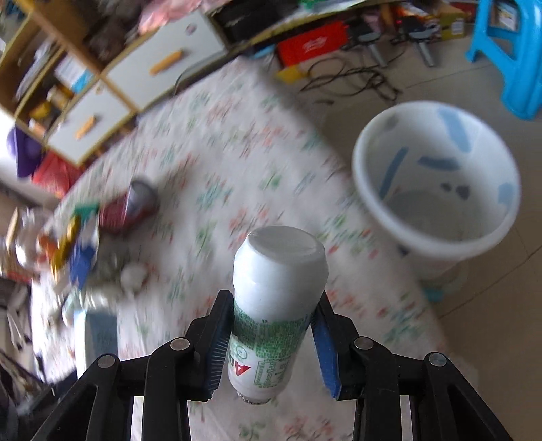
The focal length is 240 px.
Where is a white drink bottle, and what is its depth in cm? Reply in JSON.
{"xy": [279, 265], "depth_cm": 8.7}
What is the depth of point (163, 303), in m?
0.238
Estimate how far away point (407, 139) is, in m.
0.259
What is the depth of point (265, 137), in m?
0.263
